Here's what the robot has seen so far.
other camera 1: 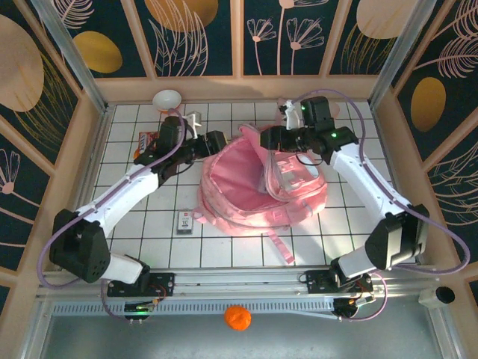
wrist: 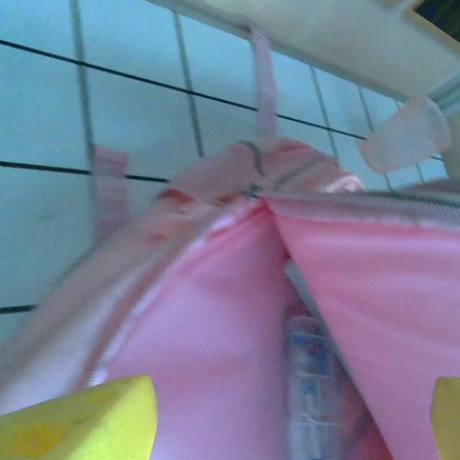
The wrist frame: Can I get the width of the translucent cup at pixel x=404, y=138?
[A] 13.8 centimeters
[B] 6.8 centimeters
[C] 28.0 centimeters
[B]
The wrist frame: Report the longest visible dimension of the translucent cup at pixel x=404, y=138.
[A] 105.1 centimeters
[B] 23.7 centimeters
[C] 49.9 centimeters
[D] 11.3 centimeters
[D]
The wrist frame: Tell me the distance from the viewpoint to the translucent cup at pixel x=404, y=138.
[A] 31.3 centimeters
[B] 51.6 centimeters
[B]
